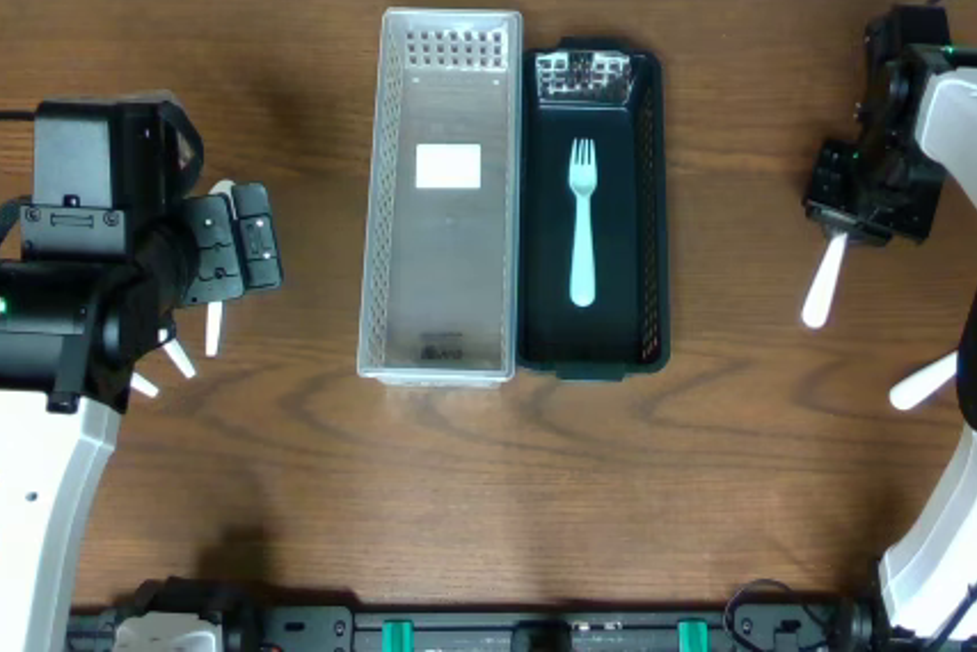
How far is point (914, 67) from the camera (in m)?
0.697
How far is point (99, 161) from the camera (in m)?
0.491
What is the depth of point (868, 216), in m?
0.846
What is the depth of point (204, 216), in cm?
62.3
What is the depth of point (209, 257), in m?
0.627
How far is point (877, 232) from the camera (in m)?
0.868
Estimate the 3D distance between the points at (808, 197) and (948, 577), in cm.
33.3
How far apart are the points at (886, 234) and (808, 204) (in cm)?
7.1
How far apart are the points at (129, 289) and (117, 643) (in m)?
0.293
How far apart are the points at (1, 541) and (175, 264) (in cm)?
19.0
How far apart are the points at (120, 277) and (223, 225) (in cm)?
15.5
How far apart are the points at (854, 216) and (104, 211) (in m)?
0.600
